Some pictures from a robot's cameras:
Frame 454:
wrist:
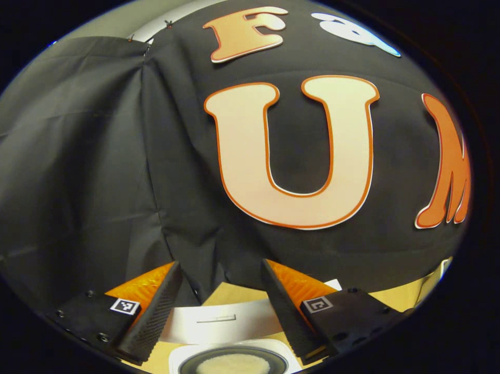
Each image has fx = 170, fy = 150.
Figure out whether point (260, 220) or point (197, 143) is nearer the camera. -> point (260, 220)
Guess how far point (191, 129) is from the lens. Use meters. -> 0.401 m
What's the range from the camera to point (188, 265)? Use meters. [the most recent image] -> 0.478 m
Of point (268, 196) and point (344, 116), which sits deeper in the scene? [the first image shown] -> point (268, 196)
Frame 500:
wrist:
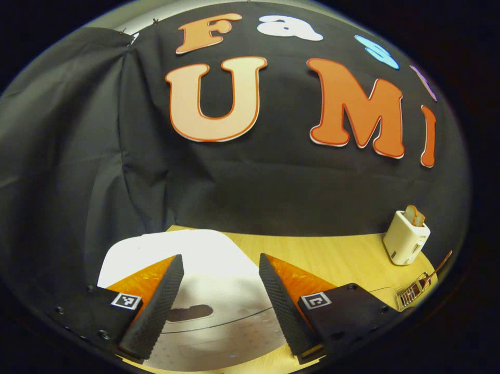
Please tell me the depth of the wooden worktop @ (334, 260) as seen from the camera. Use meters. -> 0.490 m
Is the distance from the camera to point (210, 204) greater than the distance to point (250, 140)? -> yep
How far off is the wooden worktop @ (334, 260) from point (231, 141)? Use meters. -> 0.561 m
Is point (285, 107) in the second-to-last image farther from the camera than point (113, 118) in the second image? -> nope
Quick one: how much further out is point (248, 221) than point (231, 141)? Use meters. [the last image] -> 0.111 m
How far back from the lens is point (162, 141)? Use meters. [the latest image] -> 0.496 m
